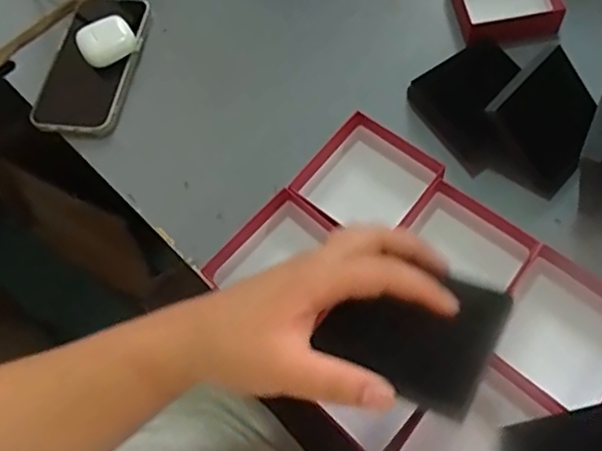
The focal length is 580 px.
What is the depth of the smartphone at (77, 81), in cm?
53.6
